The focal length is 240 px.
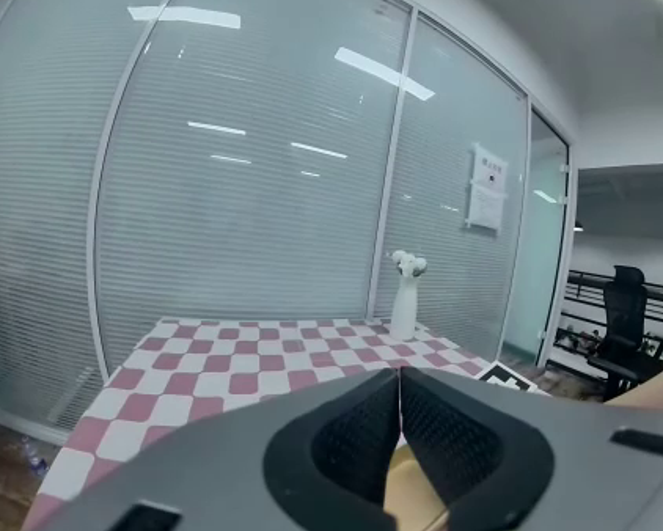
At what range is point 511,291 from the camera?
51.44 inches

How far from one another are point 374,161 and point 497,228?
903 millimetres

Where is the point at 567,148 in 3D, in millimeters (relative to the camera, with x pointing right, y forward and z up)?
(2278, 1423, 1163)

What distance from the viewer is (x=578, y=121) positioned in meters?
1.346

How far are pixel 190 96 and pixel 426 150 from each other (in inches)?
39.59

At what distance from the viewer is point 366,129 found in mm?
891

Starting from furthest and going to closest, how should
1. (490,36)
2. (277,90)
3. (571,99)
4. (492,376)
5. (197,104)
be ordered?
(571,99) → (490,36) → (277,90) → (197,104) → (492,376)

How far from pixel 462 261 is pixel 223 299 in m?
1.144

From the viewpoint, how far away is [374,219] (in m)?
0.970

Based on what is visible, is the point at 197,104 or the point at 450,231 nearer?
the point at 197,104

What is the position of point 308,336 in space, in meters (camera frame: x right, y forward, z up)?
(-0.080, 0.794, -0.237)

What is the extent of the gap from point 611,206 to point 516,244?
12.763ft

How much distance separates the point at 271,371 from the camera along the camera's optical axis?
58.1 cm

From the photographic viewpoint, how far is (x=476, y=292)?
4.026 ft

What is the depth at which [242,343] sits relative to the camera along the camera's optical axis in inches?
27.60

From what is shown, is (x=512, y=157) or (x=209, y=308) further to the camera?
(x=512, y=157)

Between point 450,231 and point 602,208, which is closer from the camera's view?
point 450,231

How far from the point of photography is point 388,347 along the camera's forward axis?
741 millimetres

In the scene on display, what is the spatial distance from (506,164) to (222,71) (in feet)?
5.196

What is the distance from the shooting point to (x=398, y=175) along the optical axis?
0.965 metres

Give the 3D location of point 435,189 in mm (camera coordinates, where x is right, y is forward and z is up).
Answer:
(498, 1033, 373)

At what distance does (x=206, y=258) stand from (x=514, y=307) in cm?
196.2

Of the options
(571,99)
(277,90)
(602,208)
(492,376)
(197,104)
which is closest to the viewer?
(492,376)
